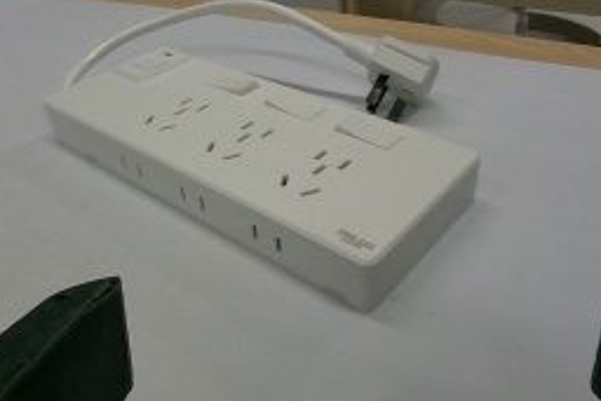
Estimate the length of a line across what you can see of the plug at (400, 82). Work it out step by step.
Actual size ≈ 3.6 cm
Edges: (366, 67), (426, 94)
Apparent size = √((426 − 366)² + (94 − 67)²) = 66 px
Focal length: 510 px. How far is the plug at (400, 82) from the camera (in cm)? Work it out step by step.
Distance from the camera = focal length × actual size ÷ apparent size = 510 × 3.6 ÷ 66 = 27.8 cm
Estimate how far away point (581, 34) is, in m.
1.765
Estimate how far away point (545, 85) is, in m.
0.311
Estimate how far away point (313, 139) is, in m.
0.229
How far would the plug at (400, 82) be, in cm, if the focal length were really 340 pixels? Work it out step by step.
Distance from the camera = focal length × actual size ÷ apparent size = 340 × 3.6 ÷ 66 = 18.5 cm
